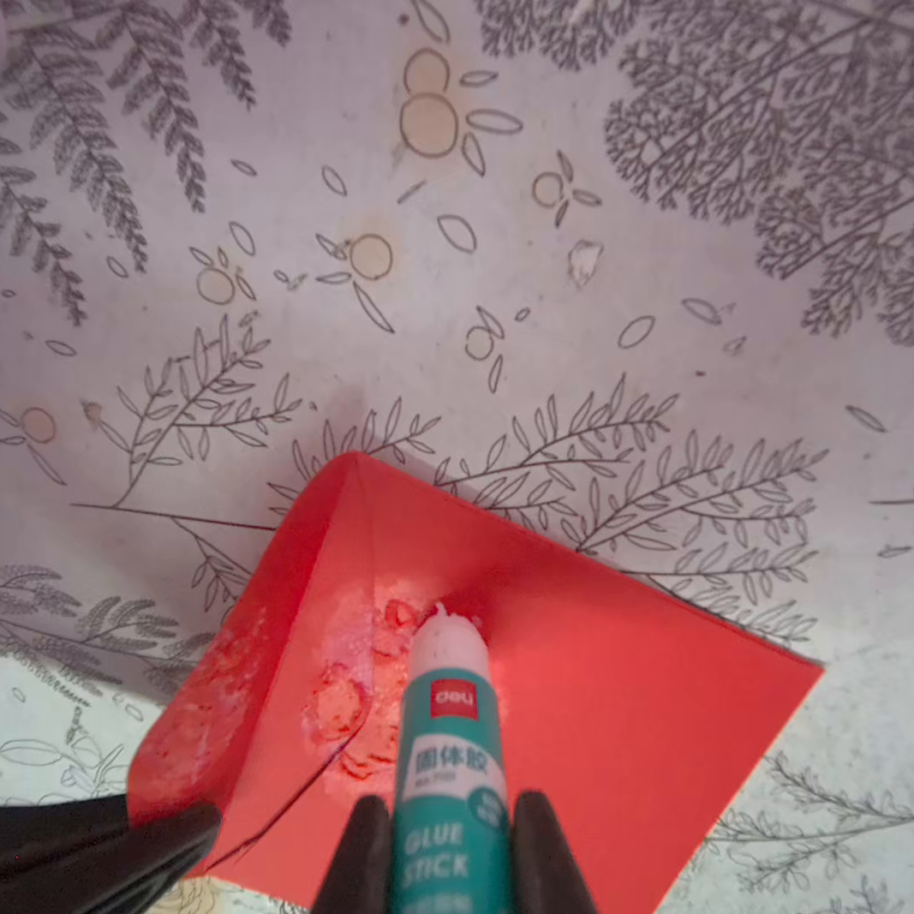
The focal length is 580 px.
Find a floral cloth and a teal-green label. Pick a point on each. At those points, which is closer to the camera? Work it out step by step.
Floral cloth: pixel (797, 294), depth ≈ 10.5 cm
Teal-green label: pixel (454, 890), depth ≈ 7.0 cm
Comparison: 7.0 < 10.5
Closer to the camera: teal-green label
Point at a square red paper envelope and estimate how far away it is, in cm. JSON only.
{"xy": [648, 701], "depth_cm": 13.0}
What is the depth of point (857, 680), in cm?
12.4
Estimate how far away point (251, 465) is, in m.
0.125
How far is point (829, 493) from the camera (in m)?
0.115
